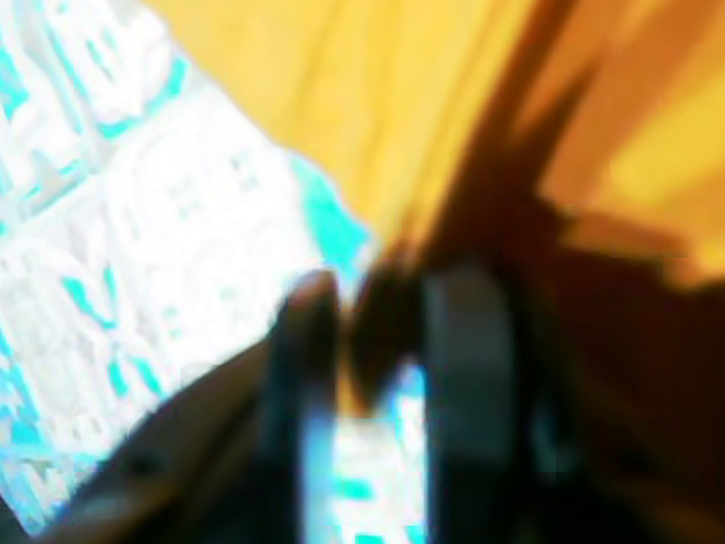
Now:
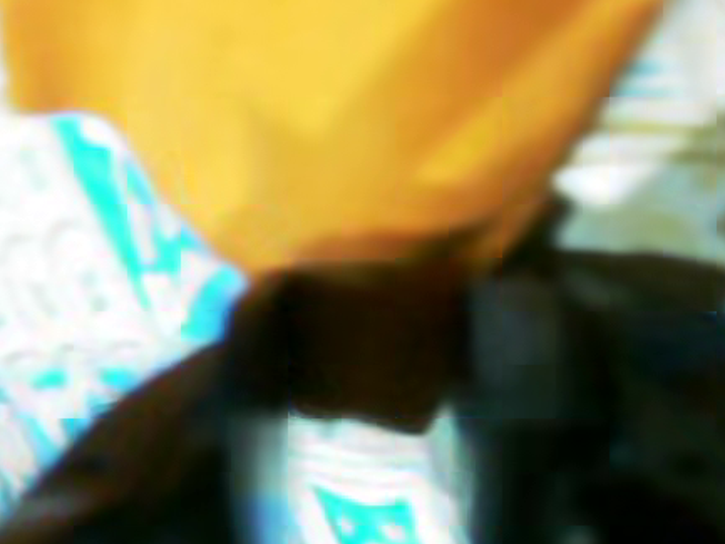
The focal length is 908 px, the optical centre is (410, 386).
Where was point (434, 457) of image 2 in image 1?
out of view
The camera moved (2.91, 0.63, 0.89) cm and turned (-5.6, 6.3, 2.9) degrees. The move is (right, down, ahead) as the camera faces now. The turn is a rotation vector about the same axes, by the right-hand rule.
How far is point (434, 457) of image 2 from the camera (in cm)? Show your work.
Match in image 1: out of view, so can't triangulate
Depth ~ 14.3 cm
